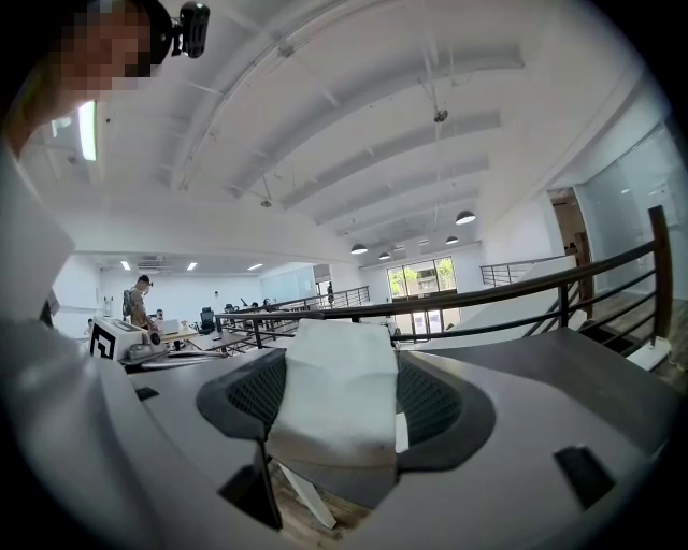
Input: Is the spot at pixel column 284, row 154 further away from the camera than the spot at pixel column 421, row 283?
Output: no
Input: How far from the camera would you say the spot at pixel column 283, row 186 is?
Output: I'd say 3.6 meters.
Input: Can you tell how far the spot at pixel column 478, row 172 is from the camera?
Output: Looks like 3.3 meters.
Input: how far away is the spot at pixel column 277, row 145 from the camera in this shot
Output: I'd estimate 2.3 meters.
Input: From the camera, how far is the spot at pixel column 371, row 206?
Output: I'd say 5.1 meters.
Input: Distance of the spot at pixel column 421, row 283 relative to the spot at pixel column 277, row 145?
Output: roughly 6.4 meters
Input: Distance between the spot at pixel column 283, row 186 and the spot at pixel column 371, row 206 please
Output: Close to 2.9 meters.
